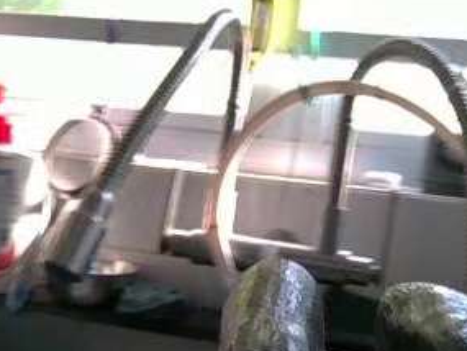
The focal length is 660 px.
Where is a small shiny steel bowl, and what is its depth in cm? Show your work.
Pixel: (102, 284)
Opposite edges: (82, 304), (124, 261)
Span in the image = sqrt((124 - 82)**2 + (304 - 261)**2) = 60 px
Actual span ~ 5.3 cm
Distance from the camera = focal length * actual span / span in the image = 660 * 5.3 / 60 = 58.3 cm
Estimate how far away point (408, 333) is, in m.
0.087
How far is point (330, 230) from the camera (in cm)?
52.9
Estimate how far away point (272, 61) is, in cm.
55.9
